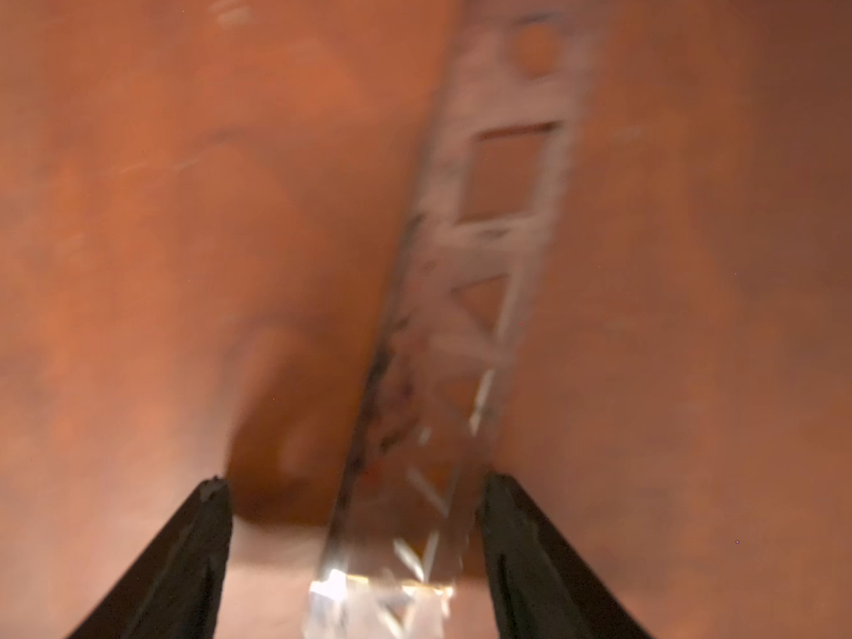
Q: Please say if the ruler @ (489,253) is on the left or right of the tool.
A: Right
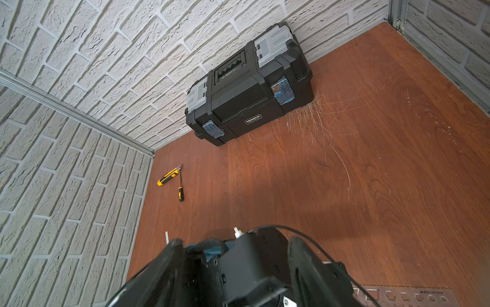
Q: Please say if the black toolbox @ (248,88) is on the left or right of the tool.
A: Right
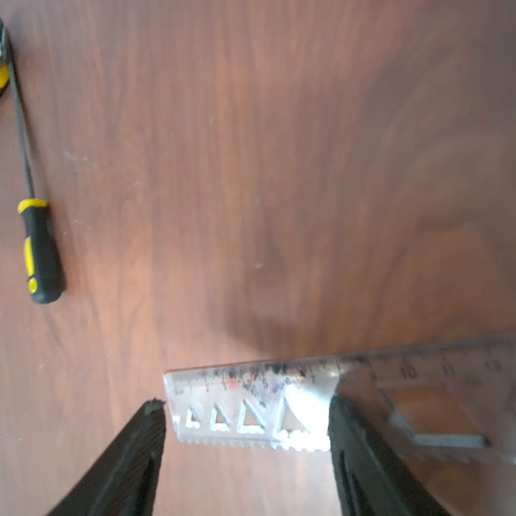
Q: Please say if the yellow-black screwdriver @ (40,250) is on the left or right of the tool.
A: Left
